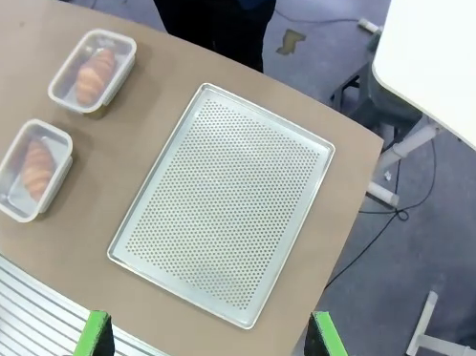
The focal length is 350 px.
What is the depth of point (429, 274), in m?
1.53
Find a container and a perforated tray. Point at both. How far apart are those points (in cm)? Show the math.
Container: at (10, 196), depth ≈ 64.6 cm
Perforated tray: at (211, 226), depth ≈ 65.4 cm
Offset in the image plane ≈ 43.0 cm
Depth offset = 65.4 - 64.6 = 0.8 cm
Total distance = √(offset in the image plane² + depth offset²) = √(43.0² + 0.8²) = 43.0 cm
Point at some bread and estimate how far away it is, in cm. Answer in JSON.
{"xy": [39, 165], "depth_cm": 64.3}
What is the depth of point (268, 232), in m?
0.65
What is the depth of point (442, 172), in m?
1.60
